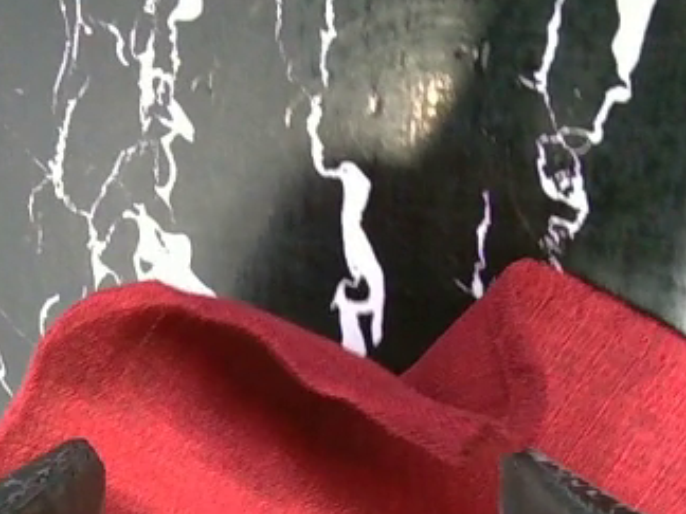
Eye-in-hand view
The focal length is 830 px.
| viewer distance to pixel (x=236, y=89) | 202 mm |
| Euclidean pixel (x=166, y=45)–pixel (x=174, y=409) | 89 mm |
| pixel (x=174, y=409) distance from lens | 175 mm |
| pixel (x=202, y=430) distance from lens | 176 mm |
